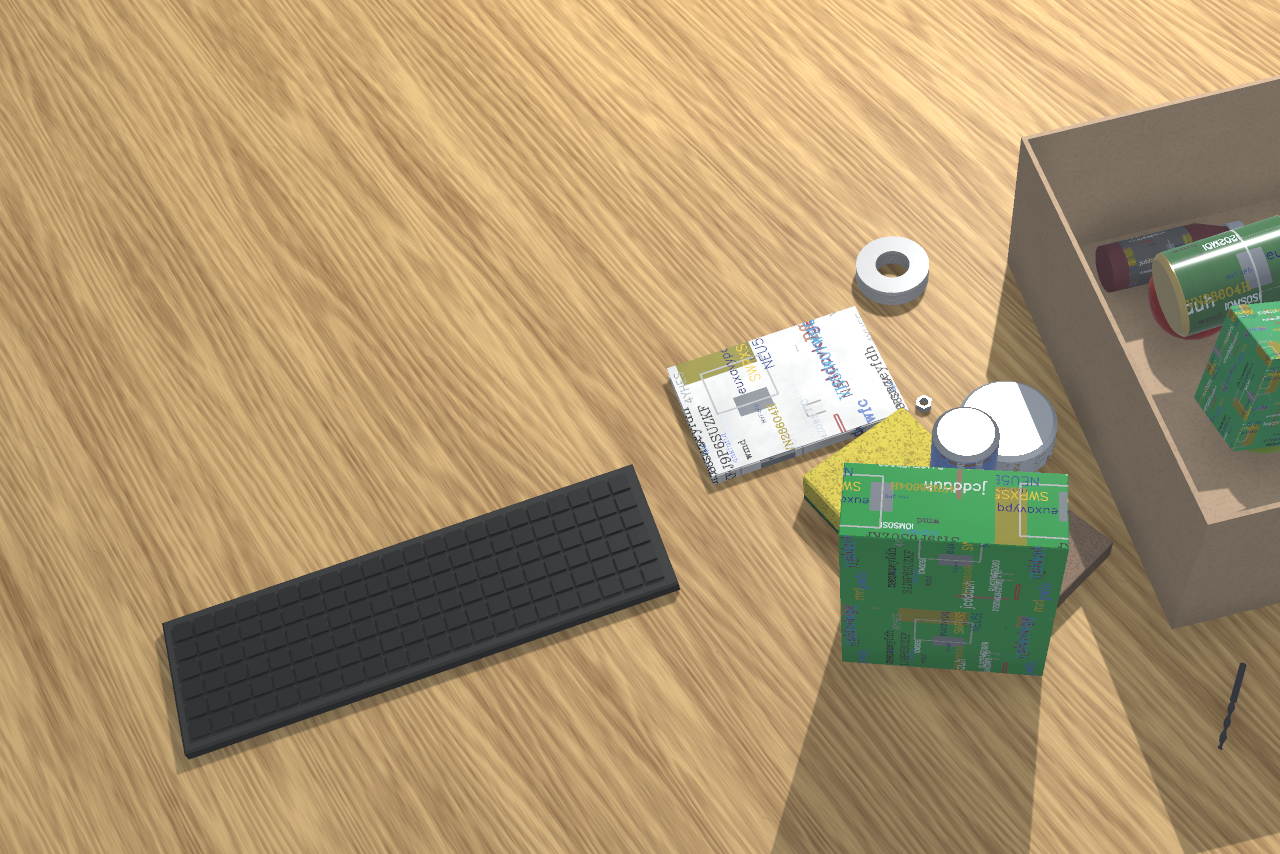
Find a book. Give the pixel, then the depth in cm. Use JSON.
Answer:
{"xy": [785, 394], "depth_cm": 147.5}

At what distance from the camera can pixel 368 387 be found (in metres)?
1.550

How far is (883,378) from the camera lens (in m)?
1.472

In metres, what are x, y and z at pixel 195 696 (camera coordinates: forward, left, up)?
(1.372, 0.375, -0.227)

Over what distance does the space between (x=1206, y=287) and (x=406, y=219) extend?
30.78 inches

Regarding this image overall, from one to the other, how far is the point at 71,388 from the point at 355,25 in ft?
1.755

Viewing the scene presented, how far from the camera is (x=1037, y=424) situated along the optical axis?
1400 mm

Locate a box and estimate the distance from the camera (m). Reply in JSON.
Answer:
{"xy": [951, 566], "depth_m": 1.179}

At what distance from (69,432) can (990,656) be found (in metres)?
0.886

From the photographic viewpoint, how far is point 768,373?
4.888ft

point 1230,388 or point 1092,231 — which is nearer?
point 1230,388

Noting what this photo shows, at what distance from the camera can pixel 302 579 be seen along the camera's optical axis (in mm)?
1425

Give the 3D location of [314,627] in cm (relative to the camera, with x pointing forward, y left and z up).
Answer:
(139.4, 27.9, -17.2)

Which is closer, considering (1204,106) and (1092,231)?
(1204,106)

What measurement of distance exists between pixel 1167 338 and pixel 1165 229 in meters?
0.128

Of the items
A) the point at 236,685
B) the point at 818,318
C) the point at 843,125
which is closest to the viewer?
the point at 236,685

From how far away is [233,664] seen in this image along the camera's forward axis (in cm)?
138.6

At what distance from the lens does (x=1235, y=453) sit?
1.399m

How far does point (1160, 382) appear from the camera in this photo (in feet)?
4.748
